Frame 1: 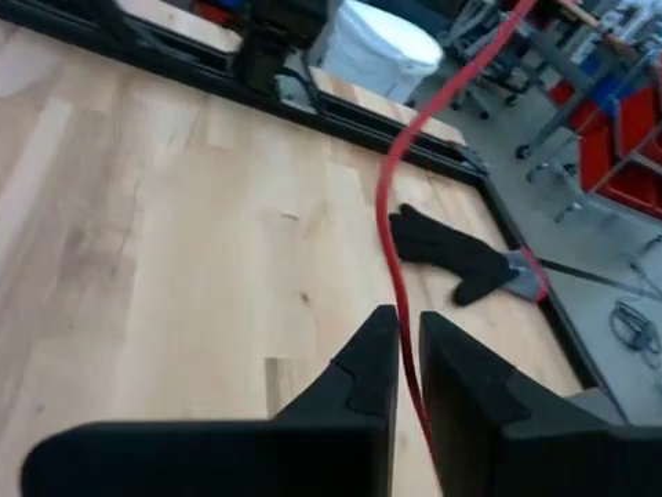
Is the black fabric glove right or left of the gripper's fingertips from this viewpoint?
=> right
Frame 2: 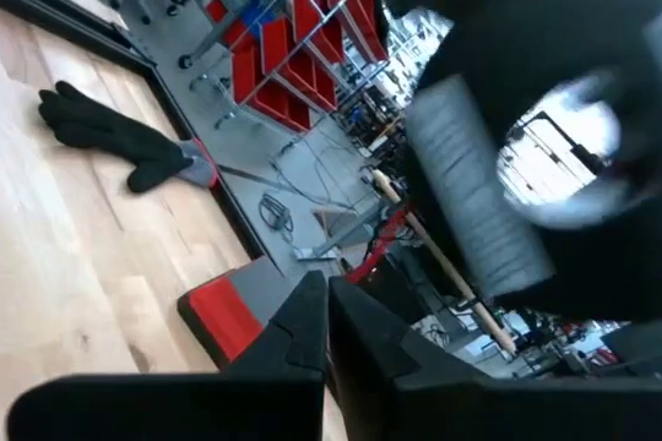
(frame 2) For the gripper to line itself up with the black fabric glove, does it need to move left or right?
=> left
